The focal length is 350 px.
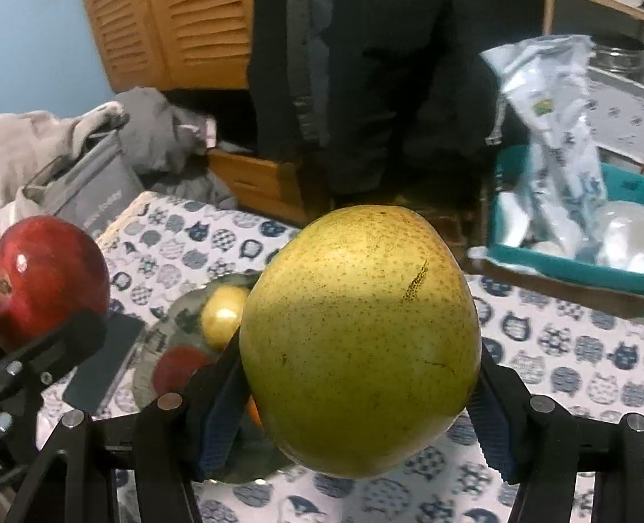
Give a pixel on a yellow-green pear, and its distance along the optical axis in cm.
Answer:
(360, 340), 7.3 cm

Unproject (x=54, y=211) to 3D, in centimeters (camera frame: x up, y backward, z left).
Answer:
(7.9, -48.8, 47.7)

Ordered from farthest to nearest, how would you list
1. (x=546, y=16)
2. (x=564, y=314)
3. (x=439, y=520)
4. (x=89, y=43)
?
(x=89, y=43) > (x=546, y=16) > (x=564, y=314) > (x=439, y=520)

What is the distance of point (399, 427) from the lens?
0.07 m

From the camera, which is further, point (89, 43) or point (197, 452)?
point (89, 43)

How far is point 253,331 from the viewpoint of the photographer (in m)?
0.09

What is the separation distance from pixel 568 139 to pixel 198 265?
2.058 ft

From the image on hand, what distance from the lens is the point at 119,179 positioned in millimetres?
597

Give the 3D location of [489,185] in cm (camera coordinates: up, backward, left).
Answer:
(13.1, -55.5, -29.0)

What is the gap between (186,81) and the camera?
0.80 m

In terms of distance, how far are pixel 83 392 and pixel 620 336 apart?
67.1 centimetres

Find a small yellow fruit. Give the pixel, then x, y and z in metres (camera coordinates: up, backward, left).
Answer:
(225,313), at (-0.057, -0.372, 0.105)

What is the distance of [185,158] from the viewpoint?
2.808 feet

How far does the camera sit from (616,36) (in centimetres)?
46.6

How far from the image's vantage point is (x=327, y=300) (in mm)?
77

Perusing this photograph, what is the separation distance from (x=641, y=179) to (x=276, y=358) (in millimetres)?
779

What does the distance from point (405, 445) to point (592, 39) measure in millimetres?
874

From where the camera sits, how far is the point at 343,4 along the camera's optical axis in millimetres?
407

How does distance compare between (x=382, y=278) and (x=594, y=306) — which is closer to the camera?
(x=382, y=278)
